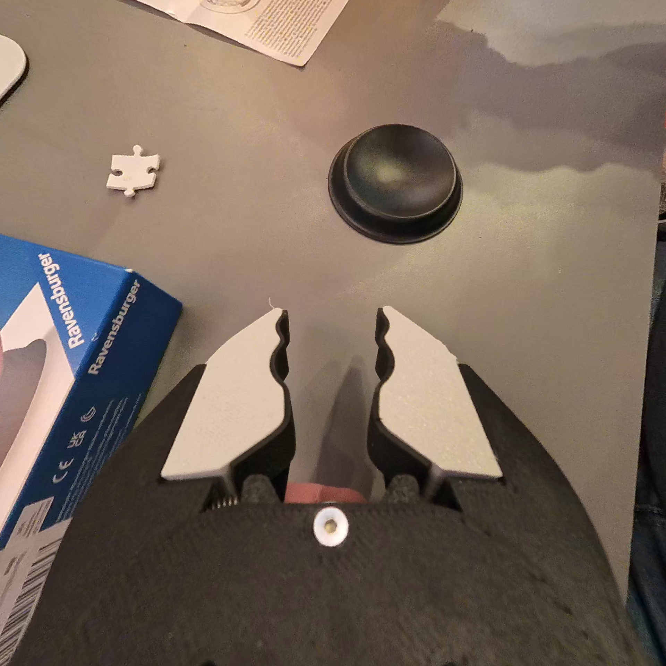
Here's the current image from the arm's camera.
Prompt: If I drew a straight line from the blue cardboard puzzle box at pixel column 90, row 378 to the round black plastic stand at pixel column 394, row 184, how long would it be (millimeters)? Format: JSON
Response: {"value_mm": 189}

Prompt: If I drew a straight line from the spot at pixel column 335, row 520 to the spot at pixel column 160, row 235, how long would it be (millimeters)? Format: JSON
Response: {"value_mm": 193}

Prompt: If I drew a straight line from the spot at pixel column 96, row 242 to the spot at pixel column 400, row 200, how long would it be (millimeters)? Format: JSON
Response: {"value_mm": 191}

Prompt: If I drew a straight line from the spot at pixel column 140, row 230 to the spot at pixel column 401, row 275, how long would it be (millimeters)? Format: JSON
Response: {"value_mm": 168}

